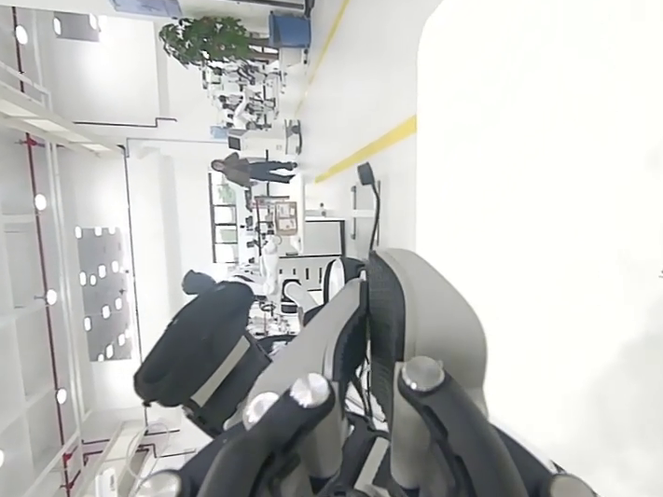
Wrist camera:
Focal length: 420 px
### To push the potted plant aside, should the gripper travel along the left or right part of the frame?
Left.

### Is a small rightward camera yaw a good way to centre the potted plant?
No.

